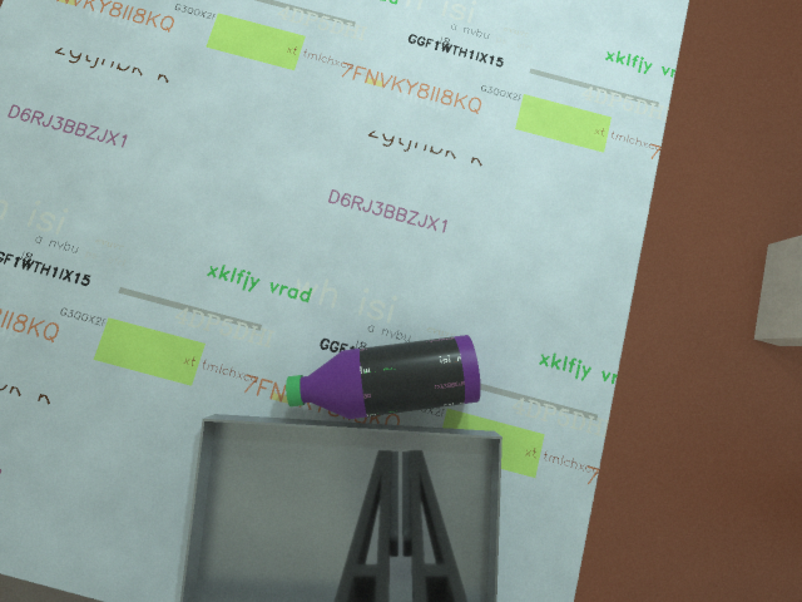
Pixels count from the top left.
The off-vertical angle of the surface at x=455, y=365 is 79 degrees.
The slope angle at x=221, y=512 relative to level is 0 degrees.
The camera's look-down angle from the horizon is 83 degrees.
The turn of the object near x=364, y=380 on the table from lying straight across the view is 7 degrees.
